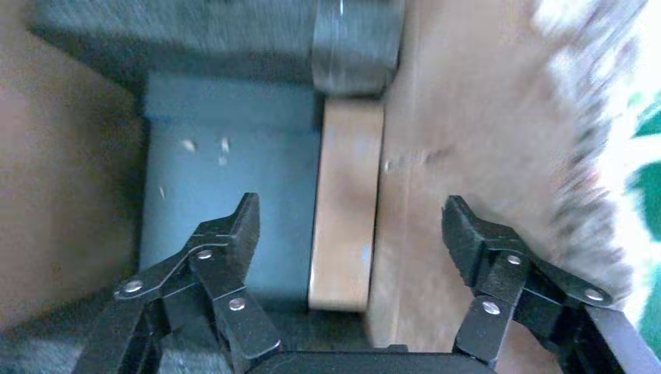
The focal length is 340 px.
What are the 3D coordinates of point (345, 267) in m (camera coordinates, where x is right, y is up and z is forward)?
(0.012, -0.069, 0.306)

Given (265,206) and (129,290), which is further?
(265,206)

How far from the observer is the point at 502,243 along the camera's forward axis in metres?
0.114

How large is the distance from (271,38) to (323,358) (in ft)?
0.765

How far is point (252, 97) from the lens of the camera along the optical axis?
1.034 feet

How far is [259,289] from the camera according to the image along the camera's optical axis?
1.120 feet

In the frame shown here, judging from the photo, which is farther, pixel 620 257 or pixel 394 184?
pixel 394 184

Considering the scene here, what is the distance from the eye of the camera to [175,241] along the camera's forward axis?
334mm

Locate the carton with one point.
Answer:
(460,148)

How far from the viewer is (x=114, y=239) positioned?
334 millimetres

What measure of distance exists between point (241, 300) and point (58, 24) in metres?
0.270

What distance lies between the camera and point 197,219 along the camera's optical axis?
0.335 metres

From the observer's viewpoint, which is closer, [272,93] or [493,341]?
[493,341]

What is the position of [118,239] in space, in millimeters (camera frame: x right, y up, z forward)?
(-215, -49, 339)

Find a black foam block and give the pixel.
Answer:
[355,43]

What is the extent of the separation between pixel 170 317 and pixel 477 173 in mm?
133

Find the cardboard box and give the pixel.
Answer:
[344, 203]

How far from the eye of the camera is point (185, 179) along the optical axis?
1.091 feet

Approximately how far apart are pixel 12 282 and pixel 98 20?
0.196m

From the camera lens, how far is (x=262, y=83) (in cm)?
31.3
